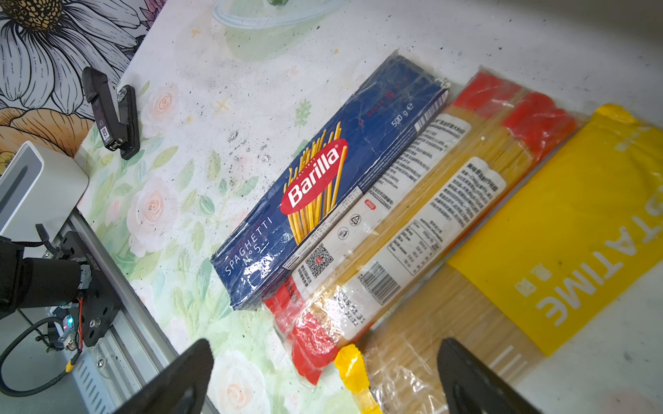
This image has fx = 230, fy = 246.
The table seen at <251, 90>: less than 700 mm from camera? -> yes
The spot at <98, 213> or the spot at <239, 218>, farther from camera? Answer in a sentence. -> Between the spot at <239, 218> and the spot at <98, 213>, the one that lies farther from the camera is the spot at <98, 213>.
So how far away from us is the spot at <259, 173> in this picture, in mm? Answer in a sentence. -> In this image, the depth of the spot at <259, 173> is roughly 290 mm.
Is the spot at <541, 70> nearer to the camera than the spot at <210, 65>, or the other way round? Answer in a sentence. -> In the depth comparison of the spot at <210, 65> and the spot at <541, 70>, the closer one is the spot at <541, 70>.
